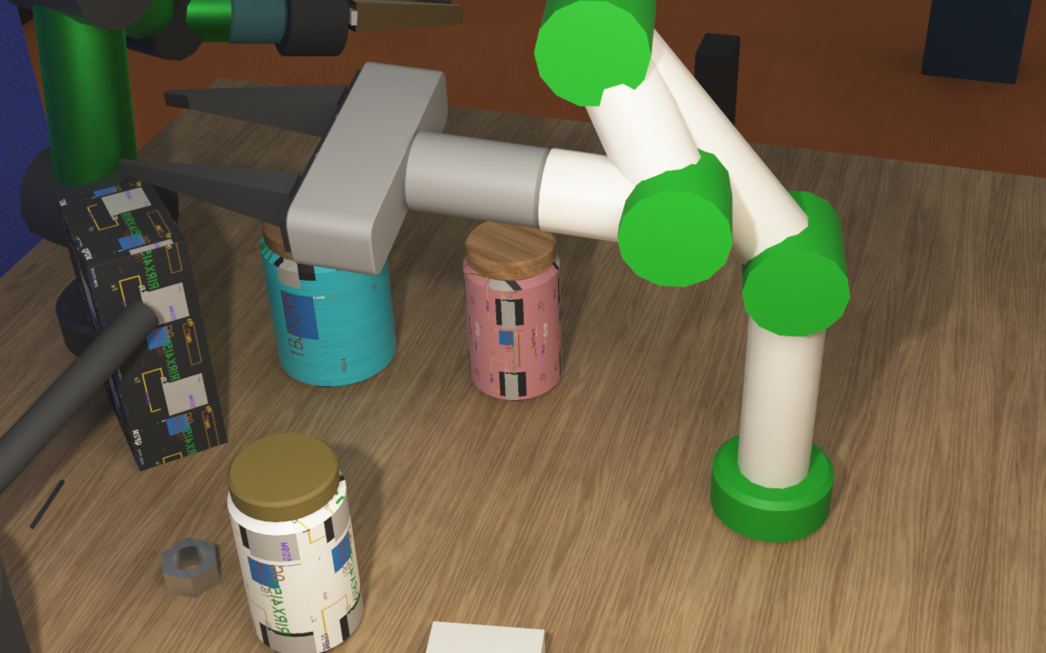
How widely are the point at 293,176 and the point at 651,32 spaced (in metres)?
0.20

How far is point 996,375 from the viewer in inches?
39.57

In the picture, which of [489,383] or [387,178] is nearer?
[387,178]

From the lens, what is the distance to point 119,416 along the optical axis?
0.97 metres

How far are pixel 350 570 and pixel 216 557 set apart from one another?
119mm

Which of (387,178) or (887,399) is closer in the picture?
(387,178)

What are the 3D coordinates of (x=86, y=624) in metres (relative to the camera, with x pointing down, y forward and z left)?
(0.180, 0.840, 0.264)

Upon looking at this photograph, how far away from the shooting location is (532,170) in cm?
73.1

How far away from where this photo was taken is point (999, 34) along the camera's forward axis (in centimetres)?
309.2

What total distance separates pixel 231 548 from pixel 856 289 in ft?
1.72

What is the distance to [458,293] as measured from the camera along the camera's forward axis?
3.645ft

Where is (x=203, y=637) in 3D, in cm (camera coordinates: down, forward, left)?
(18.6, 82.9, 19.0)

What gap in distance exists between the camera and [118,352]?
840 millimetres

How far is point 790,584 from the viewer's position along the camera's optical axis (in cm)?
84.9

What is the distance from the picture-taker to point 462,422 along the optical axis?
98.2 centimetres

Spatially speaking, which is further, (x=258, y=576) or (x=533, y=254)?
(x=533, y=254)

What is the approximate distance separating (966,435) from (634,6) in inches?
16.94
